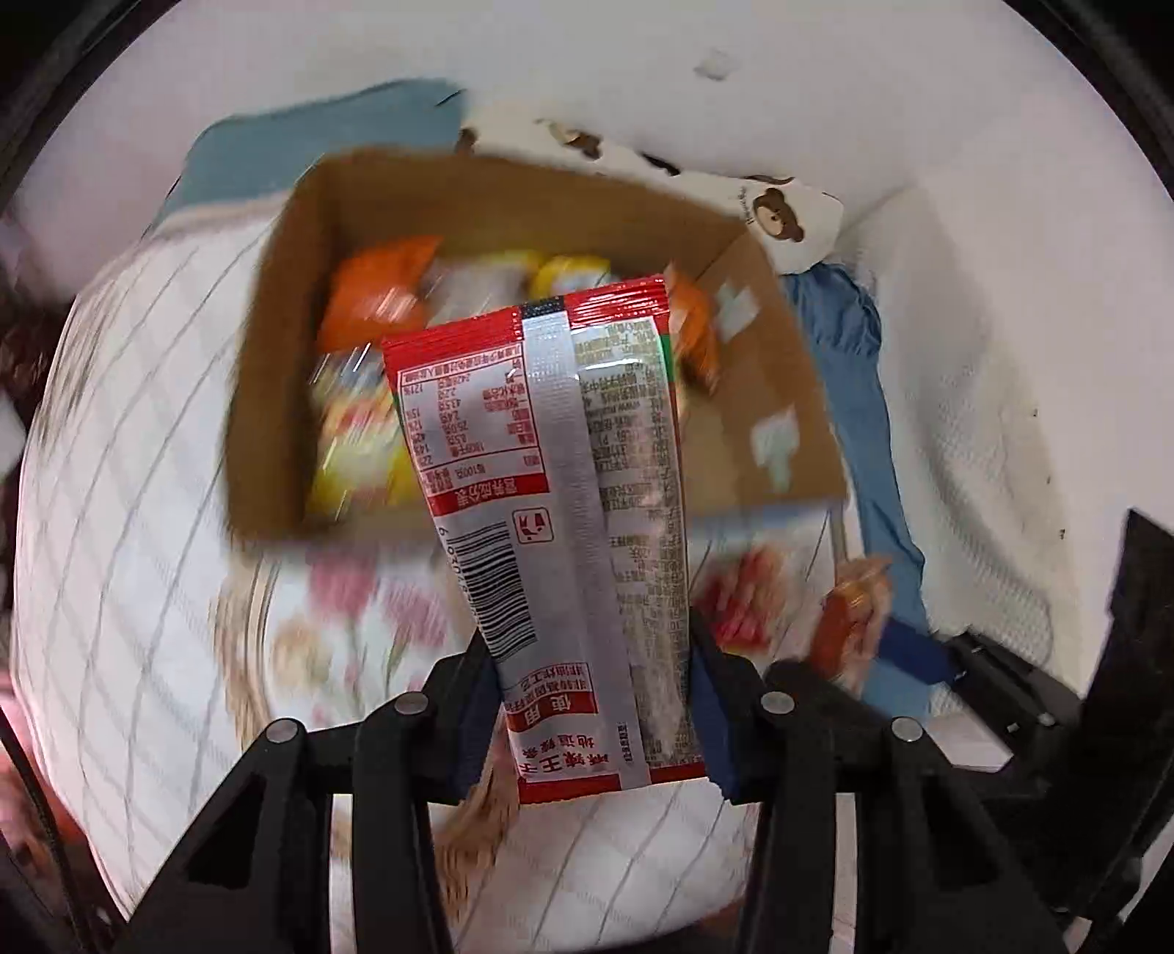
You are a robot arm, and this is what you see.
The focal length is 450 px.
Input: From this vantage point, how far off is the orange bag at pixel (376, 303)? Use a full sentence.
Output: The picture puts the orange bag at pixel (376, 303) at a depth of 219 mm.
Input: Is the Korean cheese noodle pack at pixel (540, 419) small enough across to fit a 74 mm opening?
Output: yep
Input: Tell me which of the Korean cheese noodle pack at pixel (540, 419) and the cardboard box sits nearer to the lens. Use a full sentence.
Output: Depth-wise, of the Korean cheese noodle pack at pixel (540, 419) and the cardboard box, the nearer is the Korean cheese noodle pack.
